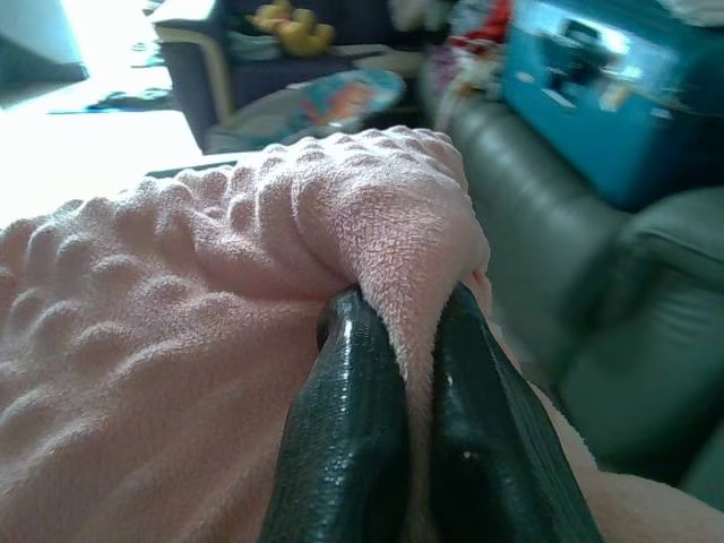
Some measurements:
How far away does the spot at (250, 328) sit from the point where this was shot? 10.3 cm
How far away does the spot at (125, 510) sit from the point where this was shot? 8.2 cm
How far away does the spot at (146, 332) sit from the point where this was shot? 10.9 cm
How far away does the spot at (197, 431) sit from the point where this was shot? 9.0 cm
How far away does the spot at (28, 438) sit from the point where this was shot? 9.3 cm
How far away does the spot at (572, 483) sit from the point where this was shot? 5.8 cm
